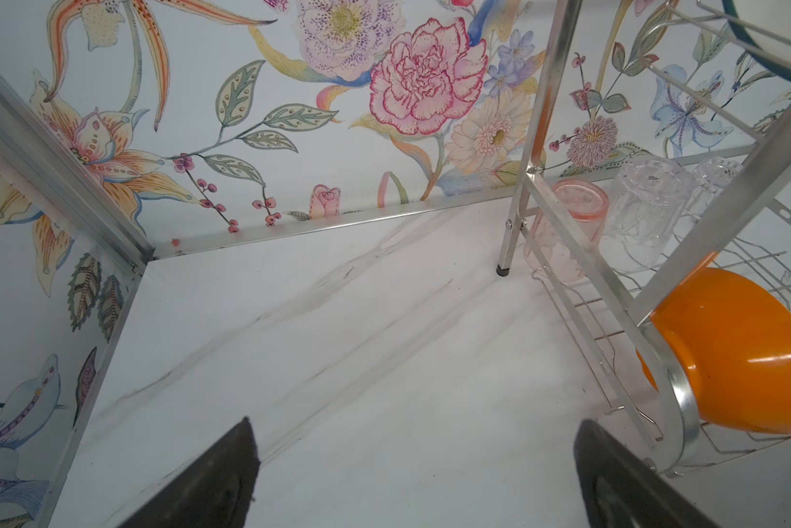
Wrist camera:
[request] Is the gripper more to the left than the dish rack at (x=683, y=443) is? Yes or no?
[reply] Yes
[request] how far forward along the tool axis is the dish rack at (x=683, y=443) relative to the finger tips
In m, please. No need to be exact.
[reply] About 0.06 m
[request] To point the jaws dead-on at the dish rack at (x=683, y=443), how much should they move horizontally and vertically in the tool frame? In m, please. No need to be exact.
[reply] Right: 0.16 m; down: 0.09 m
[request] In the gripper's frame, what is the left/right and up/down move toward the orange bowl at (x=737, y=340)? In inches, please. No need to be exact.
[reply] Right: 8 in; down: 2 in
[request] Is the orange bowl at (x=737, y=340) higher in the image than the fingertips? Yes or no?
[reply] Yes
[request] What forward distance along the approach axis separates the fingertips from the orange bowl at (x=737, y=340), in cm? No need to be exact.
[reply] About 10 cm
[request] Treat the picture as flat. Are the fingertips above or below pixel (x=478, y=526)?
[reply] Above
